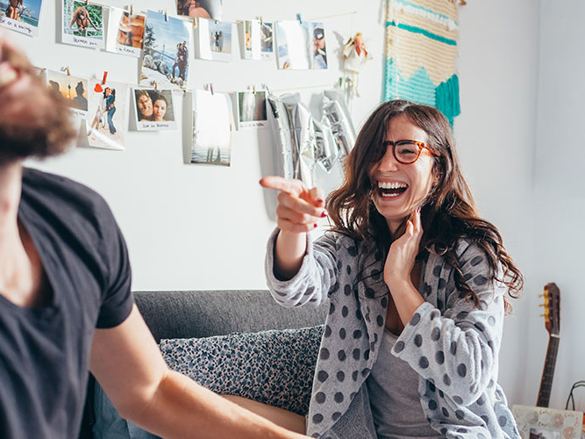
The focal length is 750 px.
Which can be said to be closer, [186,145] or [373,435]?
[373,435]

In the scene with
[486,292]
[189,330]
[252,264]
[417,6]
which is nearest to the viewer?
[486,292]

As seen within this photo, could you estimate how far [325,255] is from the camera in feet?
5.66

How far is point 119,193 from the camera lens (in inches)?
87.7

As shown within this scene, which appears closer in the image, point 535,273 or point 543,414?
point 543,414

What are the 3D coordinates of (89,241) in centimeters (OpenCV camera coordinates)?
(-20, 2, 77)

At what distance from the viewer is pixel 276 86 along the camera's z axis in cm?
260

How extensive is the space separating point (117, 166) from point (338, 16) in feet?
3.49

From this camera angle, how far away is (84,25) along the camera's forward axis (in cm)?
216

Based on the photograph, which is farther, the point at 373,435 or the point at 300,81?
the point at 300,81

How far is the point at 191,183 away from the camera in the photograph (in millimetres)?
2397

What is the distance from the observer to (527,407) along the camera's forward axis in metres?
2.99

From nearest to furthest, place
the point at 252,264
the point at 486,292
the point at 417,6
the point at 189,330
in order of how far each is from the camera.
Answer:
the point at 486,292 → the point at 189,330 → the point at 252,264 → the point at 417,6

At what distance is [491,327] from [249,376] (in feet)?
2.15

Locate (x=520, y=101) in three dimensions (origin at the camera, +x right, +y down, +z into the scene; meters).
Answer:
(1.08, -0.56, 3.51)

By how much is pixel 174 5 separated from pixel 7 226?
1.83 m

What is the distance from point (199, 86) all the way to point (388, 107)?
0.81 metres

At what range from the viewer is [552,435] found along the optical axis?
2.87 metres

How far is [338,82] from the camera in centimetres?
278

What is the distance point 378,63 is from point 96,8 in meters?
1.17

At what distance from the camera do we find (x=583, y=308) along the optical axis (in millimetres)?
3286

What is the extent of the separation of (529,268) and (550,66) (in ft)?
3.20

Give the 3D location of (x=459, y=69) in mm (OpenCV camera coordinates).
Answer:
(734, -659, 3269)
